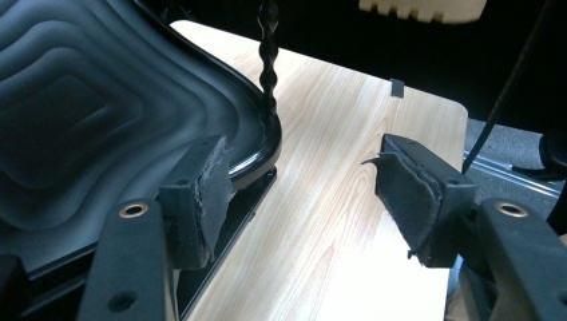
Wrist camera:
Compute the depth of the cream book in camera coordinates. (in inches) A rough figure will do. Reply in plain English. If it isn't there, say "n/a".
n/a
